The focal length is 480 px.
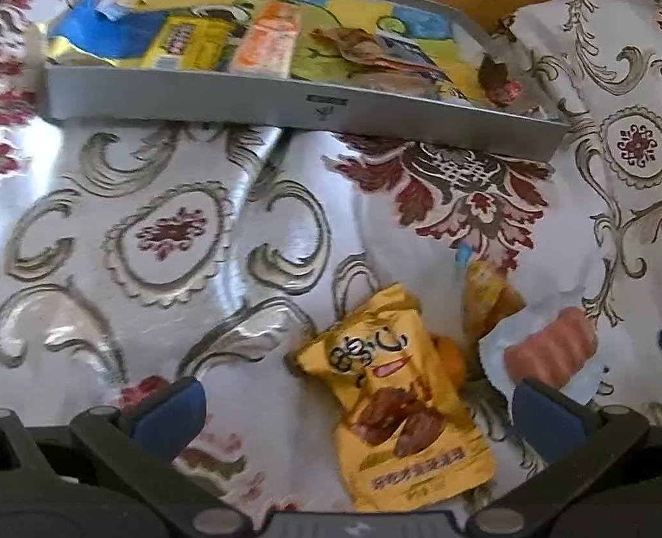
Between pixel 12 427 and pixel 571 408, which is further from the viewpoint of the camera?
pixel 571 408

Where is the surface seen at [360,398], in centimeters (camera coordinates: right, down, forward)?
(1.3, 5.7, 20.5)

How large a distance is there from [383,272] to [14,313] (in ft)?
0.611

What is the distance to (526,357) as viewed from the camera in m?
0.220

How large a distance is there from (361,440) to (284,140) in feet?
0.593

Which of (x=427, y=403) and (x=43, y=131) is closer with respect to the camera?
(x=427, y=403)

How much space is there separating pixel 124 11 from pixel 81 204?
0.189 meters

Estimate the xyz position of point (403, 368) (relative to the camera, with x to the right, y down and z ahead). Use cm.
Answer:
(3.2, 4.4, 20.8)

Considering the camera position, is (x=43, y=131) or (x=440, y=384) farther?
(x=43, y=131)

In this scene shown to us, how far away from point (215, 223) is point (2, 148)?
14.1cm

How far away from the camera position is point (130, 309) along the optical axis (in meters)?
0.192

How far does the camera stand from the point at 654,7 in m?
0.358

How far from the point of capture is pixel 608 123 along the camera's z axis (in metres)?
0.348

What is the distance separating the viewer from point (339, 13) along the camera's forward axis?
1.406 ft

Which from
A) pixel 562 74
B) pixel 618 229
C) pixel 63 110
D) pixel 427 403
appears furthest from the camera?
pixel 562 74

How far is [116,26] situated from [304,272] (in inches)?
9.93

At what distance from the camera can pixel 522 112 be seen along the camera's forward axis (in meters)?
0.324

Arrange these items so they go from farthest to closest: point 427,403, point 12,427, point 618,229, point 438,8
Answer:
point 438,8, point 618,229, point 427,403, point 12,427

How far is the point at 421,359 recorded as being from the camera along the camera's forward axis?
21.4 cm

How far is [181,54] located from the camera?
0.959ft

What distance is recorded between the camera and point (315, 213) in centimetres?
25.0

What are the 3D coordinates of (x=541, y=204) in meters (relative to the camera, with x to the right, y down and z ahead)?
(0.136, -0.042, 0.290)

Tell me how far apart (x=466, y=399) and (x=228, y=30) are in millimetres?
308
